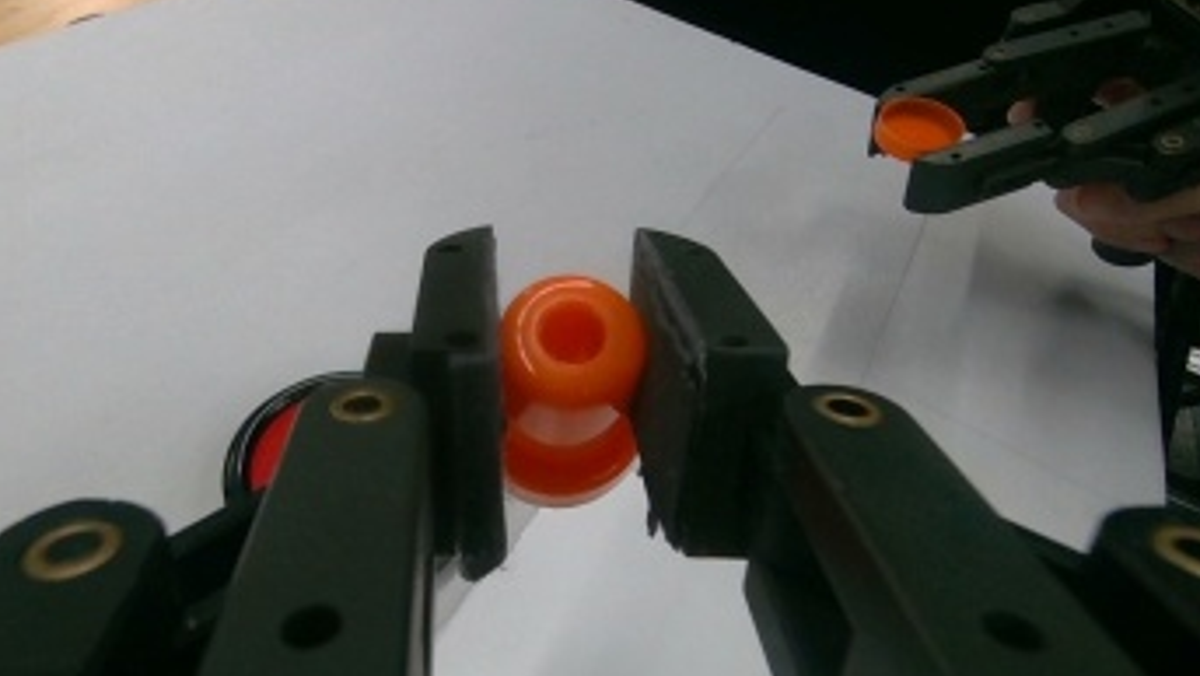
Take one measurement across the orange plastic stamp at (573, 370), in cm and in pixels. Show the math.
Real span ≈ 3.1 cm
Edges: (573, 278), (573, 502)
Span in pixels = 502 - 278 = 224 px
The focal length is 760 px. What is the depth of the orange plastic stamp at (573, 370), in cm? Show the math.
Distance from the camera = focal length * real span / span in pixels = 760 * 3.1 / 224 = 10.5 cm
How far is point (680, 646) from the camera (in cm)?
20.0
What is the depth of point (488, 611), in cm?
19.7
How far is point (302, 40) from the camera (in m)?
0.384
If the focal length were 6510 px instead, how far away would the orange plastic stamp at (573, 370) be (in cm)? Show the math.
Distance from the camera = focal length * real span / span in pixels = 6510 * 3.1 / 224 = 90.1 cm
